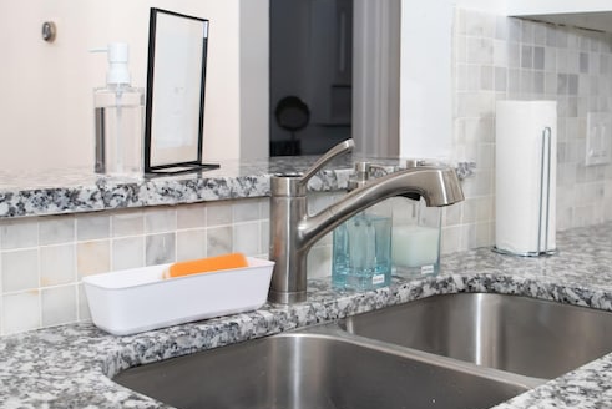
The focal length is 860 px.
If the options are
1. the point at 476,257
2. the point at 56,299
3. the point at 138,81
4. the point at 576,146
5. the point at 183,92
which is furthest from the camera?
the point at 138,81

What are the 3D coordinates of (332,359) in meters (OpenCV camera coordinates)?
(0.03, 0.21, 1.14)

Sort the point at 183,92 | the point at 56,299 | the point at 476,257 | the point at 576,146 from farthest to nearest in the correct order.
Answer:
the point at 576,146, the point at 476,257, the point at 183,92, the point at 56,299

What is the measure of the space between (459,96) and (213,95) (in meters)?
0.86

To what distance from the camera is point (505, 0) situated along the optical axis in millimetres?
1719

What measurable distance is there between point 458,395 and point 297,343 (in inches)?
8.7

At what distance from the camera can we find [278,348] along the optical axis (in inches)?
44.6

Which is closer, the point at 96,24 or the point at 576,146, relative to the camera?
the point at 576,146

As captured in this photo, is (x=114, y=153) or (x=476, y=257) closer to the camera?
(x=114, y=153)

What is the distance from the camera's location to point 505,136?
1.61 metres

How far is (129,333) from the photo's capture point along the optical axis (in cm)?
103

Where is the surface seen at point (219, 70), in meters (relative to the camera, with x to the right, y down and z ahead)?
(-0.23, -0.36, 2.31)

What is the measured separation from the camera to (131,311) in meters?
1.01

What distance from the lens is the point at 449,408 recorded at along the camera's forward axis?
107 cm

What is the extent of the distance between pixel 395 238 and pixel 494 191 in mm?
441

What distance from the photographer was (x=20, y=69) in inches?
118

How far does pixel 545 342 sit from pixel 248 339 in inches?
21.3

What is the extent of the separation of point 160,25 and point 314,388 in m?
0.54

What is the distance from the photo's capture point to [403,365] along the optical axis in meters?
1.09

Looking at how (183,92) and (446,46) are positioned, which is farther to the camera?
(446,46)

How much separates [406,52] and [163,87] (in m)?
0.62

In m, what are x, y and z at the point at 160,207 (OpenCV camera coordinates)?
(-0.19, 0.00, 1.14)

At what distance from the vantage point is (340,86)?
2.66 m
